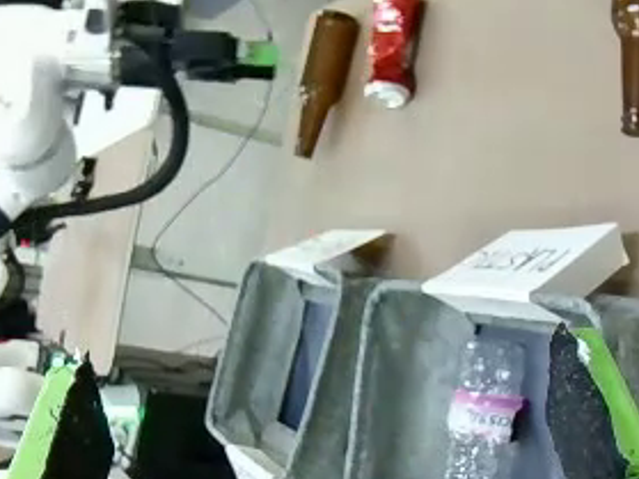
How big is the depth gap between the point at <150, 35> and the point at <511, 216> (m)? 0.136 metres.
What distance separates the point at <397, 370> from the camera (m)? 0.684 metres.
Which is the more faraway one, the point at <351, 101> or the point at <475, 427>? The point at <351, 101>.
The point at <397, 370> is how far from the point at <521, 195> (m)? 0.174 metres.
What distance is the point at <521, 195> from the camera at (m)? 0.645 metres.
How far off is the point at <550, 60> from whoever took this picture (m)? 0.634 metres.
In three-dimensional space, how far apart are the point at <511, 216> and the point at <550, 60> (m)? 0.127 metres.
